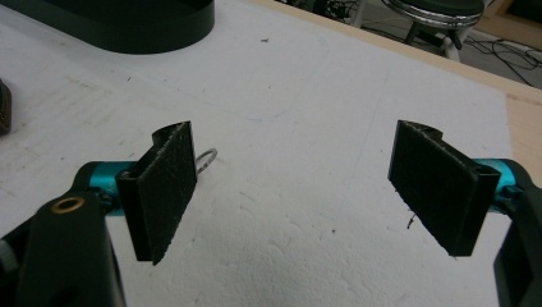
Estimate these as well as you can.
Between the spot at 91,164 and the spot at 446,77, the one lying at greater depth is the spot at 446,77.
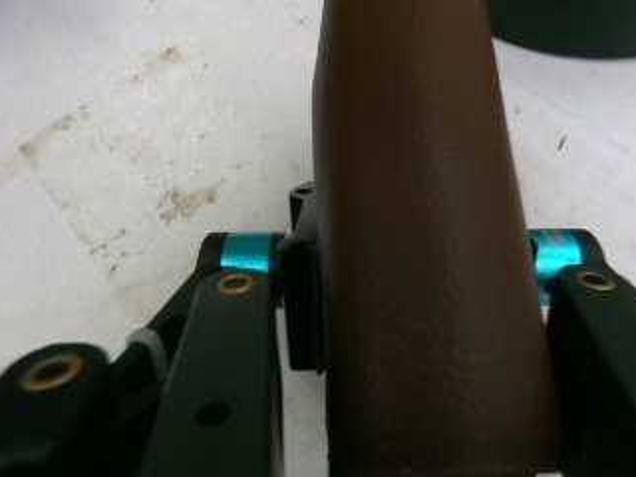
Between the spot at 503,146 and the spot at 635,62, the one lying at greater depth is the spot at 635,62.
